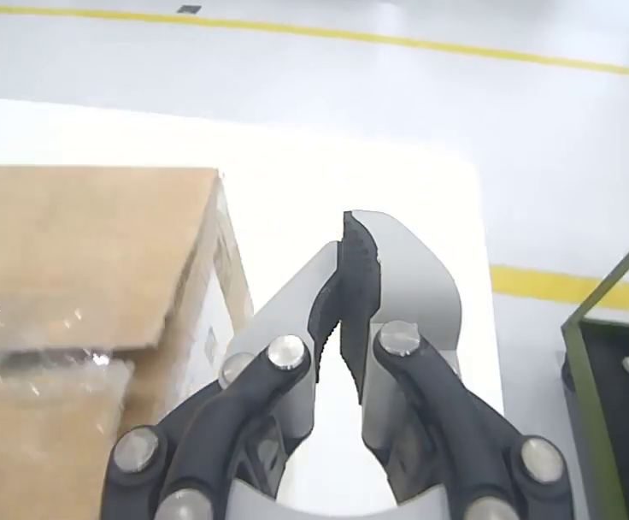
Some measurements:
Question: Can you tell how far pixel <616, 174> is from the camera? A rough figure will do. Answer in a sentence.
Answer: Seen from the camera, pixel <616, 174> lies at a depth of 139 centimeters.

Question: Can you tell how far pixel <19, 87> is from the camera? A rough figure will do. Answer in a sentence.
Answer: Seen from the camera, pixel <19, 87> lies at a depth of 172 centimeters.

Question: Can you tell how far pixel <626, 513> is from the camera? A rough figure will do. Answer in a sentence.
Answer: Seen from the camera, pixel <626, 513> lies at a depth of 64 centimeters.

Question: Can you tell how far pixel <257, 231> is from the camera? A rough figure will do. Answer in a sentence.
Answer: Seen from the camera, pixel <257, 231> lies at a depth of 43 centimeters.

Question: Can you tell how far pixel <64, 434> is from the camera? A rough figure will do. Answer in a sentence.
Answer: Seen from the camera, pixel <64, 434> lies at a depth of 14 centimeters.

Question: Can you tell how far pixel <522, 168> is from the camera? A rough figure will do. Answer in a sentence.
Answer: Seen from the camera, pixel <522, 168> lies at a depth of 140 centimeters.

